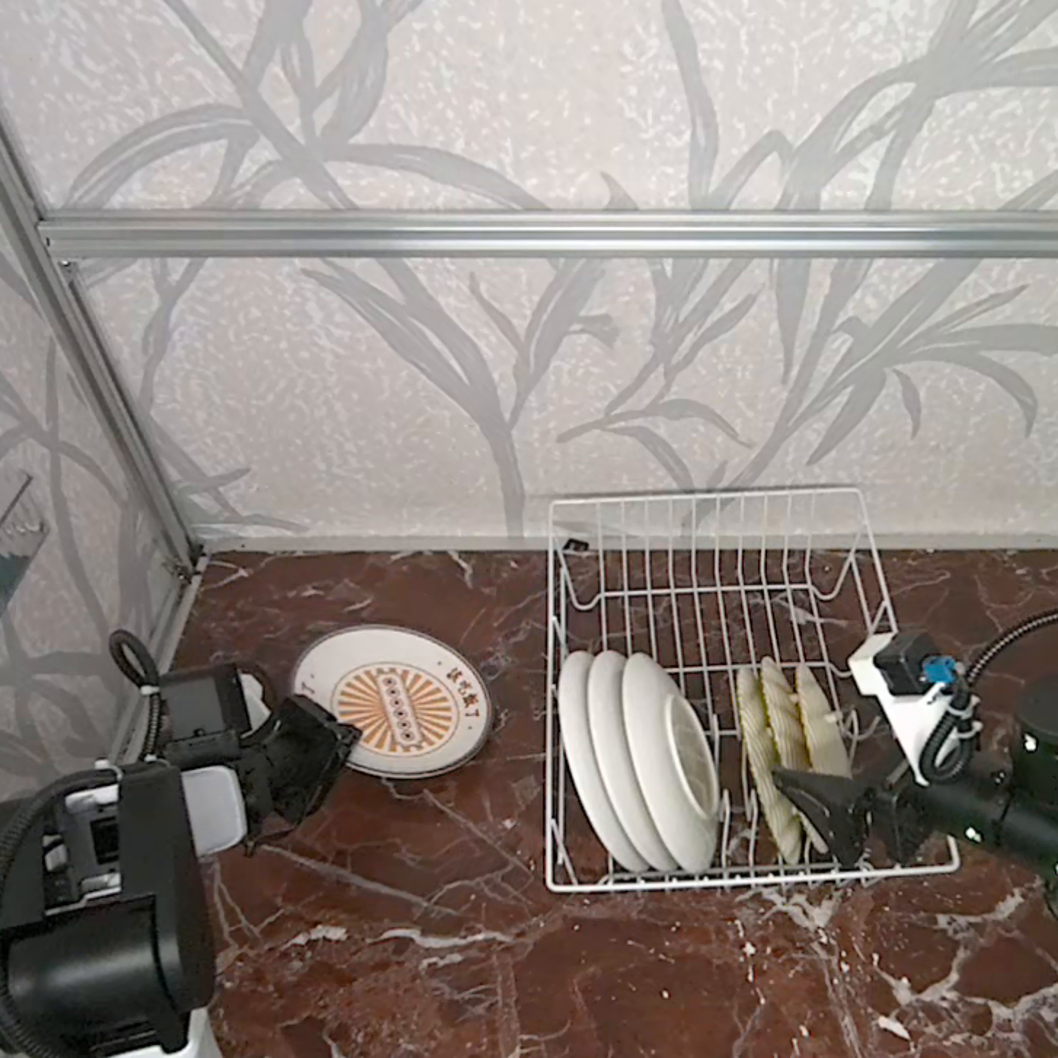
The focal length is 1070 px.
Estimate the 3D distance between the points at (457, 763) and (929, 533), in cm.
62.8
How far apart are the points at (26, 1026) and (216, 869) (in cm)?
48.5
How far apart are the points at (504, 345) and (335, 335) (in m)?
0.167
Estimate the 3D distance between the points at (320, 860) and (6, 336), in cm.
54.6
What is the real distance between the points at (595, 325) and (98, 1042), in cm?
76.9
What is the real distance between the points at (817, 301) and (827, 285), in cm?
1.9
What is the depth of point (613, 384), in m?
1.119
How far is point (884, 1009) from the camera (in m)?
0.894
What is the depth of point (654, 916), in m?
0.950
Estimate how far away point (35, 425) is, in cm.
100.3
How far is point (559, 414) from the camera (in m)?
1.150
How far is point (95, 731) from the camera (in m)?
1.098
